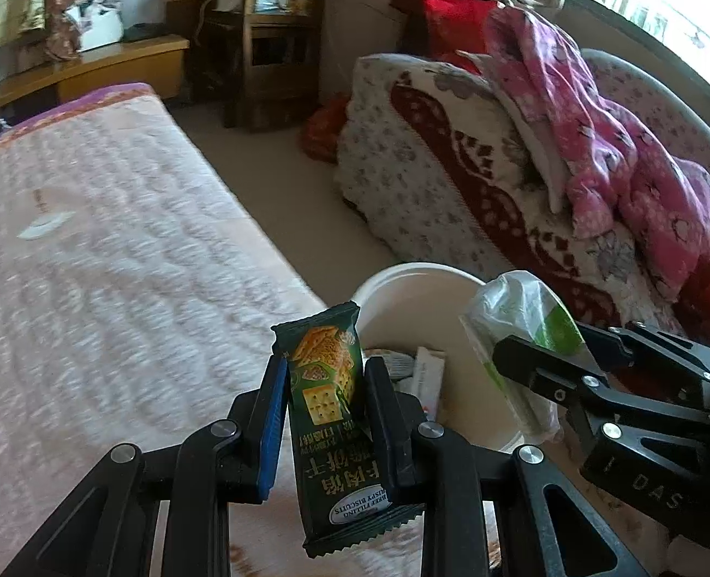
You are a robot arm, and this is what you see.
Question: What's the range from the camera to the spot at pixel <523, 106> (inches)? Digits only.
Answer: 21.0

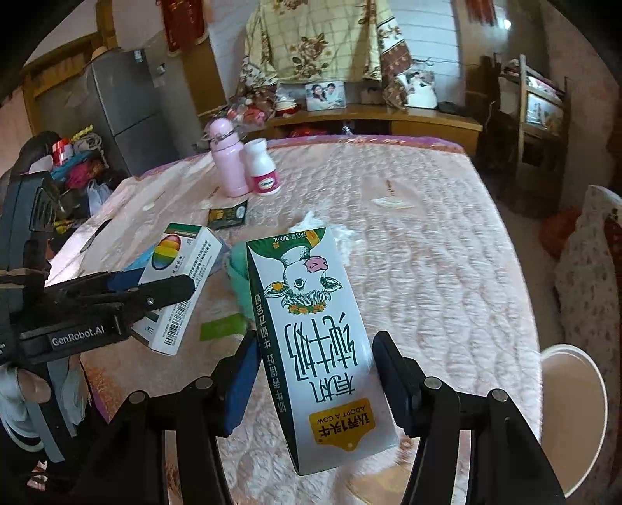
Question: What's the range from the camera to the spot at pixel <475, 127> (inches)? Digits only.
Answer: 35.8

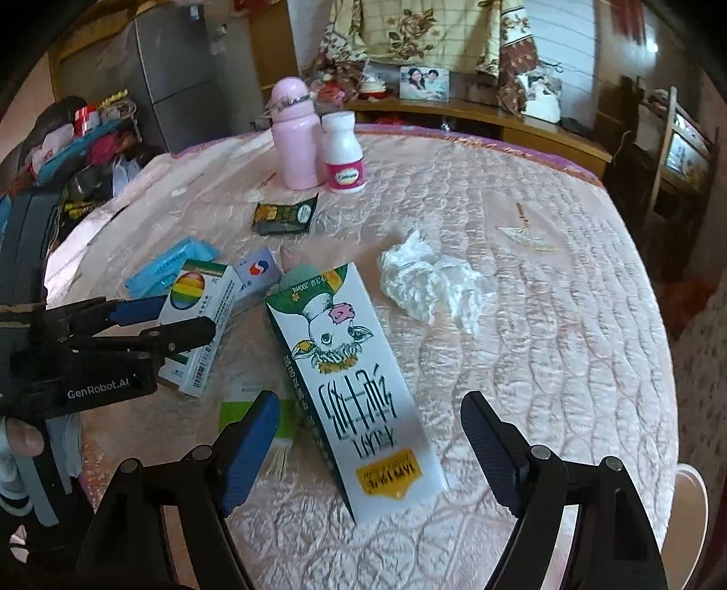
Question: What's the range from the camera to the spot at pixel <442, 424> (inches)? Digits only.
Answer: 6.3

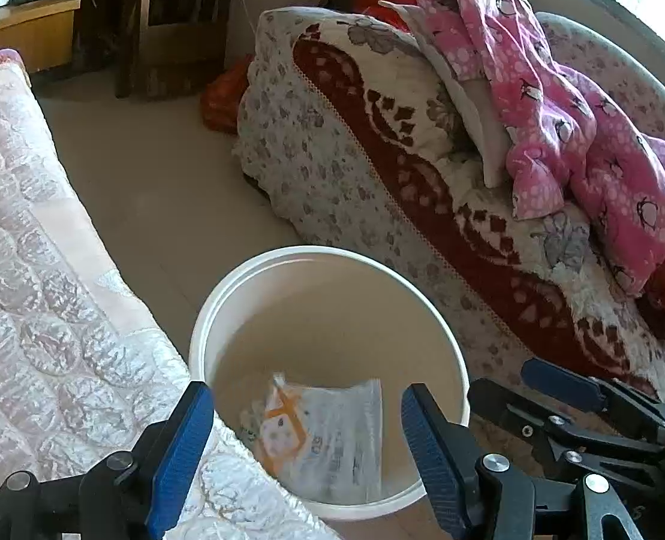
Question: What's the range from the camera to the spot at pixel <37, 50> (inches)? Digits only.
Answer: 31.0

